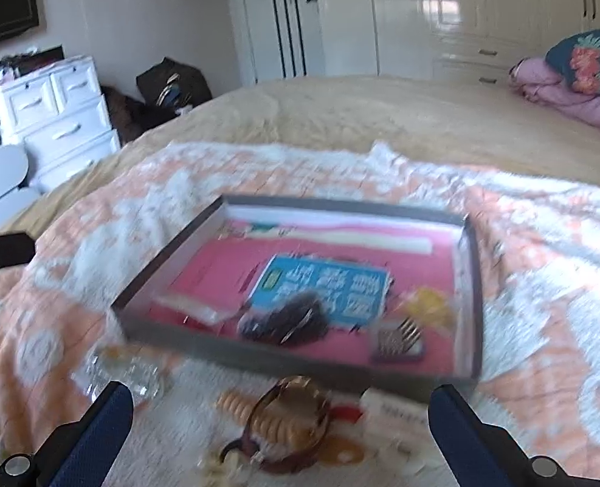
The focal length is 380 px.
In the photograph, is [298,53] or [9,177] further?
[298,53]

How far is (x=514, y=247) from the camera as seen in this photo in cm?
35.9

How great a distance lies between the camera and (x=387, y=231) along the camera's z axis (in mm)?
420

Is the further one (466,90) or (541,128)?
(466,90)

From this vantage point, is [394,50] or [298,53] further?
[298,53]

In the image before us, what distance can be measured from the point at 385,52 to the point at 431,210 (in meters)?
2.468

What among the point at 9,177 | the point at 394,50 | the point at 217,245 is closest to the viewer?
the point at 217,245

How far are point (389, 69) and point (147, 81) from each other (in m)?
1.686

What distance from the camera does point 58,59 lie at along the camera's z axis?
1340 mm

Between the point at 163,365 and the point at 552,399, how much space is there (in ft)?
1.023

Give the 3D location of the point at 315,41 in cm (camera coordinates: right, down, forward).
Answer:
(16.1, -183.3, 302.1)

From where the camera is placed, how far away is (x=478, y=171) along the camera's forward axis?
571mm

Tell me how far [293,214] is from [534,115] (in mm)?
1085

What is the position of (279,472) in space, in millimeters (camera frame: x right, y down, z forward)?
(-11, 133, 189)

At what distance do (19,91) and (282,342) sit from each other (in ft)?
5.124

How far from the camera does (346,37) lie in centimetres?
243.1

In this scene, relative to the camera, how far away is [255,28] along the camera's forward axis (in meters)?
3.115

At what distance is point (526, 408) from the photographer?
211 mm

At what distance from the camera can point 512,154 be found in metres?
0.670

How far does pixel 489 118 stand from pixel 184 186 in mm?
868

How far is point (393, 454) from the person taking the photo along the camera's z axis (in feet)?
0.659

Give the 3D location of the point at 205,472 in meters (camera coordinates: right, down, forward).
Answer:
(-0.055, 0.135, 0.185)

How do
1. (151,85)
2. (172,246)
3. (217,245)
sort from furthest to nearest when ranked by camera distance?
(151,85) > (217,245) > (172,246)
